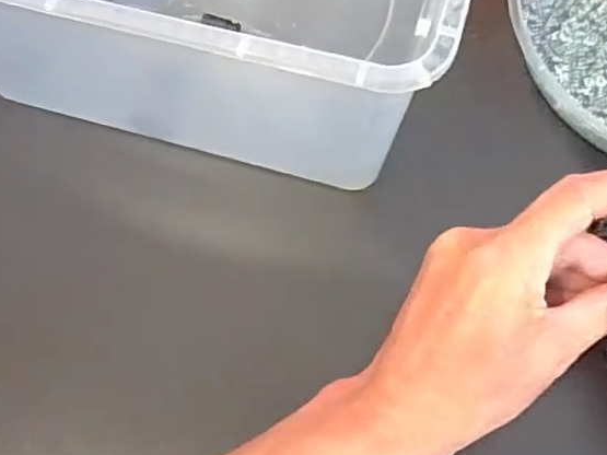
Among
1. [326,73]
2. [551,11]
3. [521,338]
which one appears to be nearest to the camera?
[326,73]

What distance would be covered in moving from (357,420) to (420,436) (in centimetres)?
2.7

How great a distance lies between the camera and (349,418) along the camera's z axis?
0.861 feet

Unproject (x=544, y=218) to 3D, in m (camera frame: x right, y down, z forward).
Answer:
(0.092, -0.003, 0.234)

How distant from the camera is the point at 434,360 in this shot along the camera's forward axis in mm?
248

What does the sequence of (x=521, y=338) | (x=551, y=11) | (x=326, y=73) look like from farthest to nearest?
1. (x=551, y=11)
2. (x=521, y=338)
3. (x=326, y=73)

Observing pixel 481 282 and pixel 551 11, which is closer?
pixel 481 282

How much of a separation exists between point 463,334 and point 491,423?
42 millimetres

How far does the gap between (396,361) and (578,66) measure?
219 millimetres

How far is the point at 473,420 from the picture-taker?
249mm

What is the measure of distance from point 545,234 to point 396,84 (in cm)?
8.2

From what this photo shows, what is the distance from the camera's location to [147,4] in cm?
41.7

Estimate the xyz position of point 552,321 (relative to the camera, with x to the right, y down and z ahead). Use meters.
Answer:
(0.101, 0.038, 0.248)

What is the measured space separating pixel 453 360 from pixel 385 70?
4.50 inches

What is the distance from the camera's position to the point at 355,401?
268 millimetres

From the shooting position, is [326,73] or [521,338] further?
[521,338]

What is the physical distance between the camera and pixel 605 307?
256mm

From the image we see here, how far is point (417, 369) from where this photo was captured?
0.828 feet

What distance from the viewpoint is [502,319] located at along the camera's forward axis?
0.782 ft

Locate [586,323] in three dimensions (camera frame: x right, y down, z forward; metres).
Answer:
(0.118, 0.040, 0.254)

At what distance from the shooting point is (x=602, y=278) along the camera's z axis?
10.57 inches
